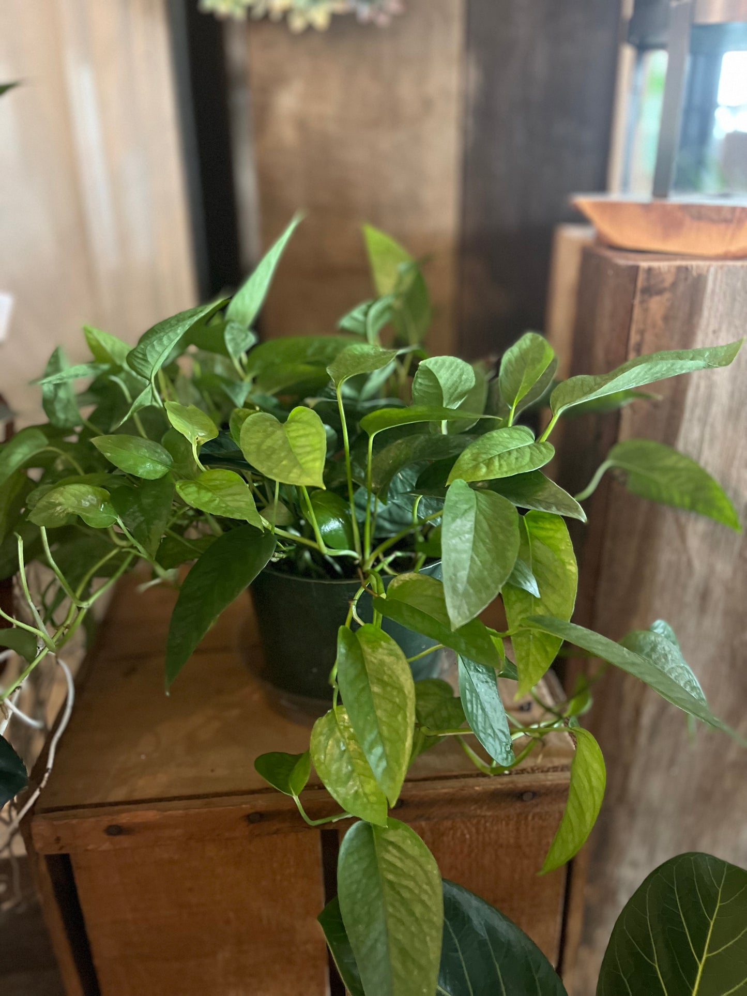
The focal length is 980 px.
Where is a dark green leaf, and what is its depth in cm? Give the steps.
Location: (549, 600)
Edges: (525, 693), (555, 516)
Apparent span = √((555 - 525)² + (693 - 516)²) = 180 px
True span ≈ 12.5 cm
Depth = focal length × true span / apparent span = 980 × 12.5 / 180 = 68.1 cm
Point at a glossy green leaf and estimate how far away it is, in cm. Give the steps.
Location: (379, 702)
Edges: (363, 627), (394, 802)
Apparent span = √((394 - 363)² + (802 - 627)²) = 178 px
True span ≈ 11.5 cm
Depth = focal length × true span / apparent span = 980 × 11.5 / 178 = 63.3 cm
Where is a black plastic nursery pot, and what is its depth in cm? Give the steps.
Location: (316, 636)
Edges: (260, 636), (431, 640)
Apparent span = √((431 - 260)² + (640 - 636)²) = 171 px
True span ≈ 14.3 cm
Depth = focal length × true span / apparent span = 980 × 14.3 / 171 = 82.0 cm
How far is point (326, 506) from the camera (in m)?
0.726
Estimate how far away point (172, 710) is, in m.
0.894
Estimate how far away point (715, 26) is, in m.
0.975
